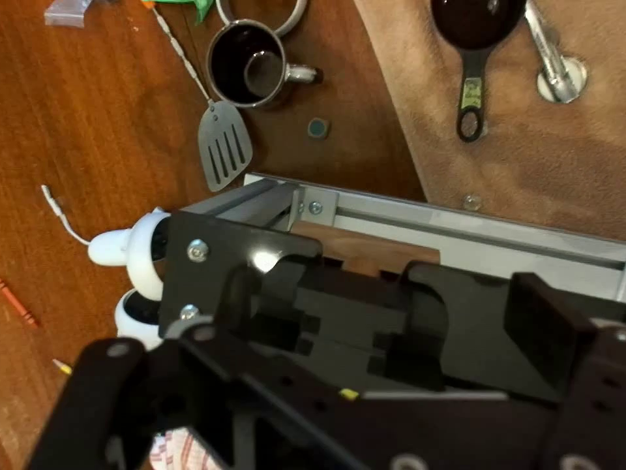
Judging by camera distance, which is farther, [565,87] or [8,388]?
[8,388]

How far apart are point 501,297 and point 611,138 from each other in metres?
0.307

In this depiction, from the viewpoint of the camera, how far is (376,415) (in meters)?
0.082

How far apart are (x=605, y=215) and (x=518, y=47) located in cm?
18.4

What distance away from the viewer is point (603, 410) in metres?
0.087

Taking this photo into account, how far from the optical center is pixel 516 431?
0.089 metres

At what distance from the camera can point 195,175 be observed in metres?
0.544

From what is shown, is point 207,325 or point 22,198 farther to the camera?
point 22,198

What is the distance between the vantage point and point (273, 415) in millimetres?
84

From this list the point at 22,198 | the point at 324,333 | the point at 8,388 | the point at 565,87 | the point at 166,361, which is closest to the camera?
the point at 166,361

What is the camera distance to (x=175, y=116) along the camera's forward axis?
534 mm

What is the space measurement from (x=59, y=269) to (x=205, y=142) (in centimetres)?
25.6

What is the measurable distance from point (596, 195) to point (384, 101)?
0.227 meters

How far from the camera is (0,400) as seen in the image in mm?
639

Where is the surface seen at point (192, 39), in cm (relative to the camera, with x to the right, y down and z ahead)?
(-13.2, -21.2, 51.4)

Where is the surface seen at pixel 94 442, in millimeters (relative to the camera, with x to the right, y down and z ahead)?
(-37, 35, 79)

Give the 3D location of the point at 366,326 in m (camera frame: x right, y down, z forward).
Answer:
(0.024, 0.042, 0.218)

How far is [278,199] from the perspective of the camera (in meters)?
0.396

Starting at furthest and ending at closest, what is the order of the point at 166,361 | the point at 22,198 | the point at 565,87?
the point at 22,198
the point at 565,87
the point at 166,361

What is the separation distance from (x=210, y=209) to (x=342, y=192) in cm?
21.3

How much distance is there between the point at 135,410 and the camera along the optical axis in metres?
0.104

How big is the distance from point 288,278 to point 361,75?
0.311m

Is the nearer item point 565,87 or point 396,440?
point 396,440
